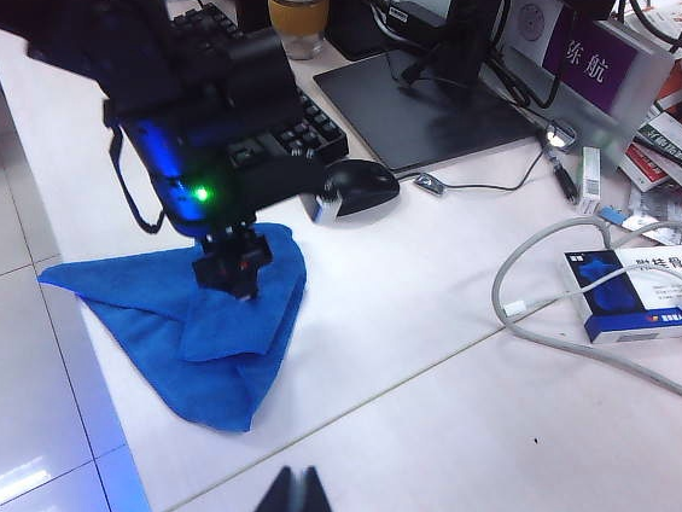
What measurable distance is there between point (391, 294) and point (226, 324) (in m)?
0.165

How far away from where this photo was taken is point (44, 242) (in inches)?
59.79

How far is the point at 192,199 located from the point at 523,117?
0.510m

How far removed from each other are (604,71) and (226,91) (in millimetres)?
464

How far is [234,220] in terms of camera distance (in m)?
0.402

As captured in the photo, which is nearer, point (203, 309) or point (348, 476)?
point (348, 476)

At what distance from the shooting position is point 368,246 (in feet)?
1.918

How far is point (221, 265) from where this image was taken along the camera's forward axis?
0.406 meters

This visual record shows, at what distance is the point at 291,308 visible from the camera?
1.693 ft

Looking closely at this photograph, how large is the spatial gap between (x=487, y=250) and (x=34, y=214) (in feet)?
4.727

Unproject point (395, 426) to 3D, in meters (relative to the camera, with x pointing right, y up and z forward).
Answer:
(0.045, -0.143, 0.458)

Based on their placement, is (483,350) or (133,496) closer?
(483,350)

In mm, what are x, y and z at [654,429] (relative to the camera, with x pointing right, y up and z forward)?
(267, -148, 465)

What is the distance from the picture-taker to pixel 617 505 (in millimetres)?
424

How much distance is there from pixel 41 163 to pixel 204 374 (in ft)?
1.162

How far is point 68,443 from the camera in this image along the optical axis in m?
1.166

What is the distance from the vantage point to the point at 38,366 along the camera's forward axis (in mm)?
1279

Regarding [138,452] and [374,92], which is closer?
[138,452]

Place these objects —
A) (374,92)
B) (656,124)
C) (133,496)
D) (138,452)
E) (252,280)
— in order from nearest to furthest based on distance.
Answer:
(252,280) → (138,452) → (656,124) → (374,92) → (133,496)

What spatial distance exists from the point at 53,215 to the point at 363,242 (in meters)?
0.331

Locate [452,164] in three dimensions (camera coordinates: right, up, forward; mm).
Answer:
(137, 112, 676)

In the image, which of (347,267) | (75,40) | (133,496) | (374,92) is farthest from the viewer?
(133,496)

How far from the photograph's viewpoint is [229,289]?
41.1 centimetres
